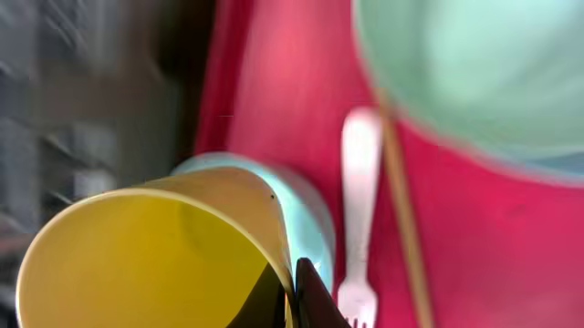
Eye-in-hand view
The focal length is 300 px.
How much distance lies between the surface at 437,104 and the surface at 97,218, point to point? Approximately 0.158 m
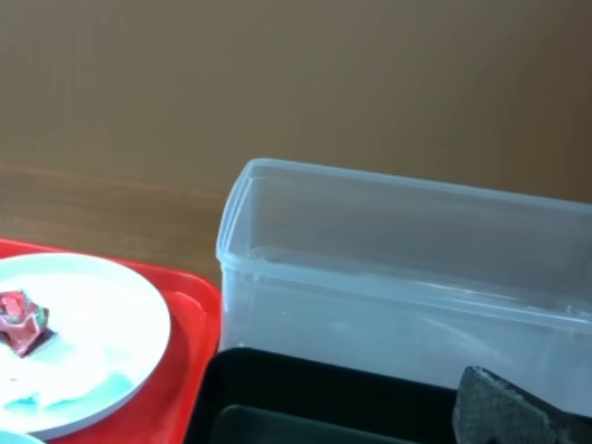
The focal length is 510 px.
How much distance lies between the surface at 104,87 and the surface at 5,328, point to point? Approximately 0.343 m
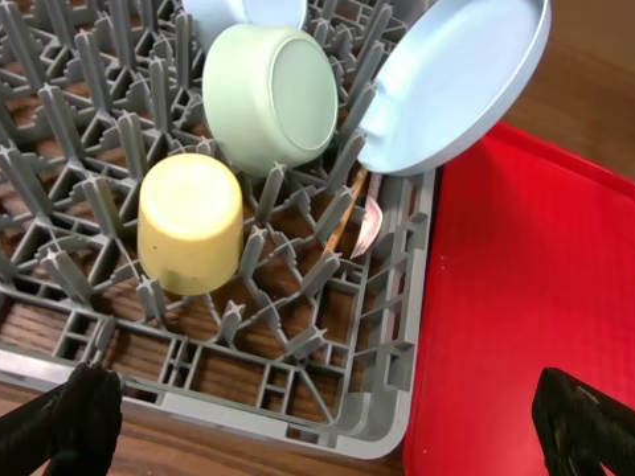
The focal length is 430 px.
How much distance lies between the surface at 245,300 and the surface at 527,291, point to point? Approximately 0.279 m
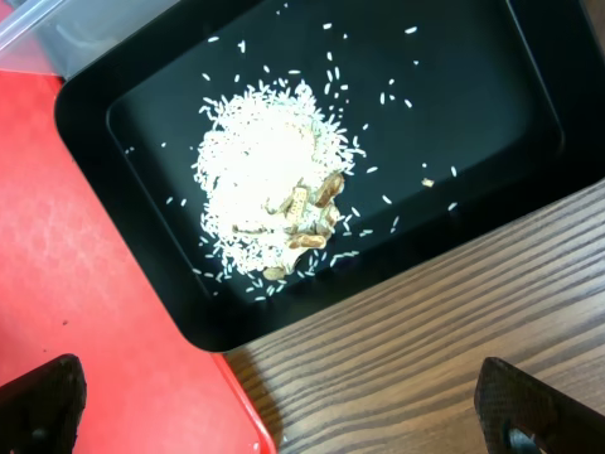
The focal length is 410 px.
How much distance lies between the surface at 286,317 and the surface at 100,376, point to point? Approximately 0.168 m
